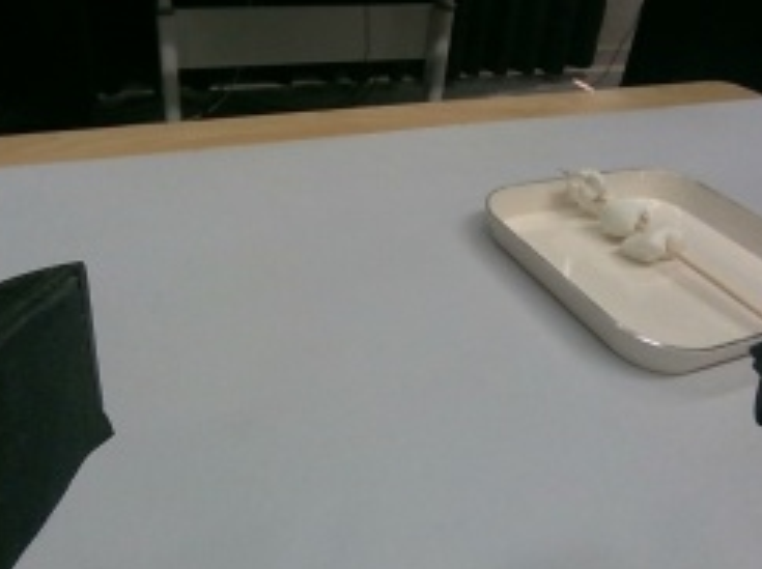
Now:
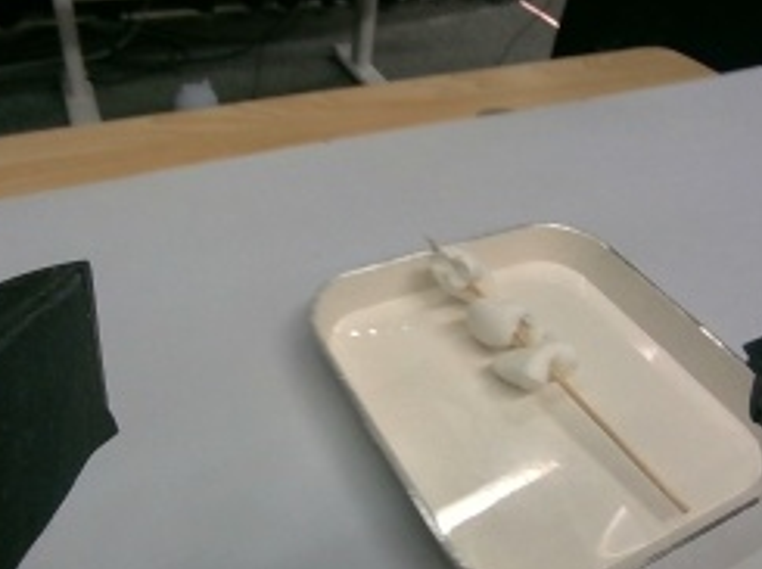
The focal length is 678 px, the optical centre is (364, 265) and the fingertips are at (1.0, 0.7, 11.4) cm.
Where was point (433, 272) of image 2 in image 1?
[570, 190]
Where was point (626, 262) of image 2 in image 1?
[715, 188]
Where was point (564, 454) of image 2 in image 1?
[685, 301]
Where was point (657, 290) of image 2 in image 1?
[742, 203]
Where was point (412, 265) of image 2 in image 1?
[551, 188]
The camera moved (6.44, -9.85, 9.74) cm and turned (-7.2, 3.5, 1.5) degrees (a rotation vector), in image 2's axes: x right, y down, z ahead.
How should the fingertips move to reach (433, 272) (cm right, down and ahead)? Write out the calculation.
In image 1: (570, 190)
Lens distortion: small
Without the rotation = (570, 190) rotated by (7.2, -3.5, -1.5) degrees = (526, 99)
Disparity in y = 99 - 272 = -173 px
Pixels from centre = 99 - 265 = -166 px
Depth = (focal length * move down - pixels from centre * move ahead) / disparity = (678 * (-9.85) - (-166) * 9.74) / (-173) = (-6678.3 - (-1616.84)) / (-173) = -5061.46 / (-173) = 29.3 cm
Right of the camera = (x - centre x) * depth / focal length = (433 - 364) * 29.3 / 678 = 3.0 cm
Down from the camera = (y - centre y) * depth / focal length = (272 - 265) * 29.3 / 678 = 0.3 cm
Offset = (right, down, depth) - fingertips = (3.0, 0.3, 29.3) - (1.0, 0.7, 11.4) = (2.0, -0.4, 17.9) cm
Between the fingers? no
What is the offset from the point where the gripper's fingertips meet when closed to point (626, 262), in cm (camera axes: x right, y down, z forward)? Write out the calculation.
In image 1: (715, 188)
Lens distortion: small
Without the rotation = (715, 188) rotated by (7.2, -3.5, -1.5) degrees = (668, 95)
Disparity in y = 95 - 262 = -167 px
Pixels from centre = 95 - 265 = -170 px
Depth = (focal length * move down - pixels from centre * move ahead) / disparity = (678 * (-9.85) - (-170) * 9.74) / (-167) = (-6678.3 - (-1655.8)) / (-167) = -5022.5 / (-167) = 30.1 cm
Right of the camera = (x - centre x) * depth / focal length = (626 - 364) * 30.1 / 678 = 11.6 cm
Down from the camera = (y - centre y) * depth / focal length = (262 - 265) * 30.1 / 678 = -0.1 cm
Offset = (right, down, depth) - fingertips = (11.6, -0.1, 30.1) - (1.0, 0.7, 11.4) = (10.6, -0.8, 18.7) cm
Between the fingers? no
